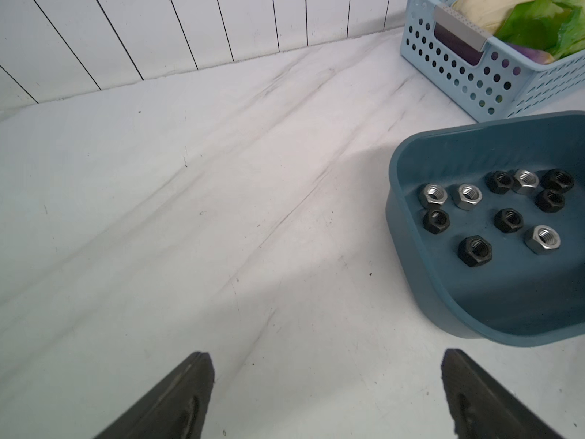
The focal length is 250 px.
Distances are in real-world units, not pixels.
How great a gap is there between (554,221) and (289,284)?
270mm

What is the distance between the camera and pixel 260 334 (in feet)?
0.631

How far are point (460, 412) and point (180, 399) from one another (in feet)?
0.290

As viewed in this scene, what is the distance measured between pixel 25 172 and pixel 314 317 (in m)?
0.331

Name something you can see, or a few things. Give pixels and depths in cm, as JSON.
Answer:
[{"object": "white marble-patterned counter", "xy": [184, 227], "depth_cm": 24.0}]

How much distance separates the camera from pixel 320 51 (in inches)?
14.93

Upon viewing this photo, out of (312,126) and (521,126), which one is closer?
(521,126)

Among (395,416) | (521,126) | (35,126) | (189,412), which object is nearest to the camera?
(189,412)

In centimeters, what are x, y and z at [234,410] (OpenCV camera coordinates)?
(-3.8, 12.1, 17.2)

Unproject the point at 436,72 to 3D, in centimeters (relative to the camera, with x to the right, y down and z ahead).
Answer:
(19.2, -18.3, 30.9)

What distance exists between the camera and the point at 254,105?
324 mm

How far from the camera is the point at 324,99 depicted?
1.058ft

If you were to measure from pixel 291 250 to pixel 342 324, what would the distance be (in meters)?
0.073

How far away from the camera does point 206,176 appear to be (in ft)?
0.882

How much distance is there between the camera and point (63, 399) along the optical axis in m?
0.182

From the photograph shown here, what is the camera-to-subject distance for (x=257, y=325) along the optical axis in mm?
196

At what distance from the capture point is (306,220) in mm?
238

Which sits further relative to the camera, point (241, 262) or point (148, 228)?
point (148, 228)
